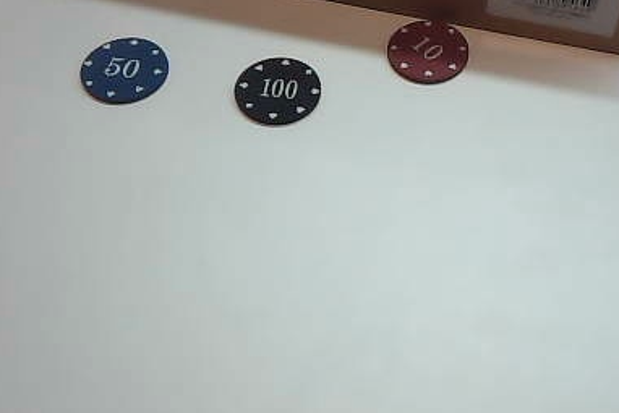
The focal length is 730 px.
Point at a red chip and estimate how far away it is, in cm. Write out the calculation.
Pixel: (426, 51)
Opposite edges: (388, 51), (467, 51)
Span in the image = 467 - 388 = 79 px
Real span ~ 3.7 cm
Distance = focal length * real span / span in the image = 730 * 3.7 / 79 = 34.2 cm
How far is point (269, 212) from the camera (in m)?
0.30
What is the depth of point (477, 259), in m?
0.29
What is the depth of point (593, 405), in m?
0.26
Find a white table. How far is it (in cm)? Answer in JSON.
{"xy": [564, 332], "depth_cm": 27.6}
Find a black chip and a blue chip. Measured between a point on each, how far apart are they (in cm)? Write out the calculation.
Black chip: at (279, 91), depth ~ 33.1 cm
Blue chip: at (125, 68), depth ~ 33.6 cm
Difference across the image ~ 7.1 cm
Depth difference = 33.6 - 33.1 = 0.5 cm
Total distance = sqrt(difference across the image**2 + depth difference**2) = sqrt(7.1**2 + 0.5**2) = 7.1 cm
